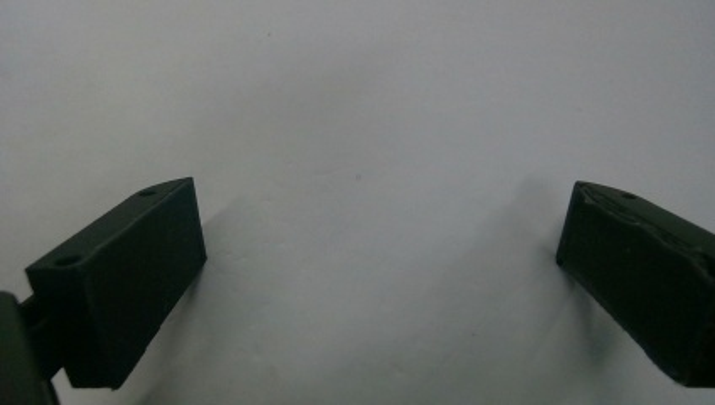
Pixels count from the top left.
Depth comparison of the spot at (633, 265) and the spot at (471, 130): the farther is the spot at (471, 130).
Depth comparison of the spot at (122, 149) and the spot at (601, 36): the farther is the spot at (601, 36).
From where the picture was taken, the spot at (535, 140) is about 11.2 cm away.
